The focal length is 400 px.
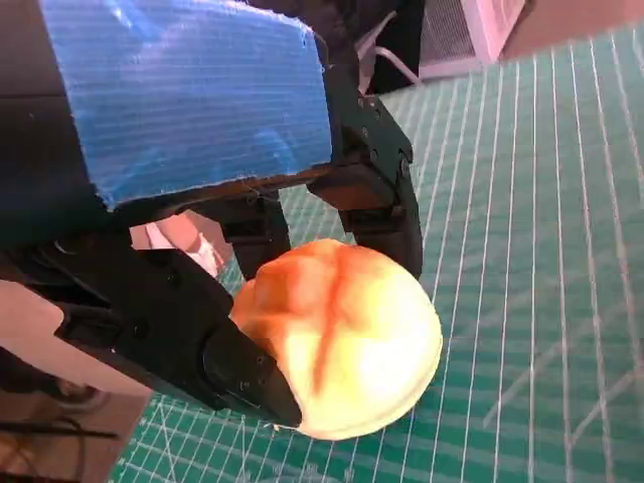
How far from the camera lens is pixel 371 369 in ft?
0.348

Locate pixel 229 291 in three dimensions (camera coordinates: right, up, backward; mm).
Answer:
(-56, -29, -243)

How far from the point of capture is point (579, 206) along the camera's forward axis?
166 mm

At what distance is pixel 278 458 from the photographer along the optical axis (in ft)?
0.516

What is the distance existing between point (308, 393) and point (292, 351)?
0.013 m

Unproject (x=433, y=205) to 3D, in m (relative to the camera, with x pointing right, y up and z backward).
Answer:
(0.059, 0.020, -0.207)

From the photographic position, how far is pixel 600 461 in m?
0.110

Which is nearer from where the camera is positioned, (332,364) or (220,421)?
(332,364)

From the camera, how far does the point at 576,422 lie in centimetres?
11.9

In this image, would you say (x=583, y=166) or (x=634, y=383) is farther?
(x=583, y=166)

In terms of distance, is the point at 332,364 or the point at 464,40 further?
the point at 464,40

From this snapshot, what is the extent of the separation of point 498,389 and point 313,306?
0.246 feet

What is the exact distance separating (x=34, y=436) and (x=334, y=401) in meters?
1.487

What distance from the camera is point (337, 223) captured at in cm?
23.5

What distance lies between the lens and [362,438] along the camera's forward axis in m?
0.146

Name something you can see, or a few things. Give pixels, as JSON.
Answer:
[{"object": "round golden bun", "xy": [341, 343]}]

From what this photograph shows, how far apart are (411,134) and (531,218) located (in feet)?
0.364

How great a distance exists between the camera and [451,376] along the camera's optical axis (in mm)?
146
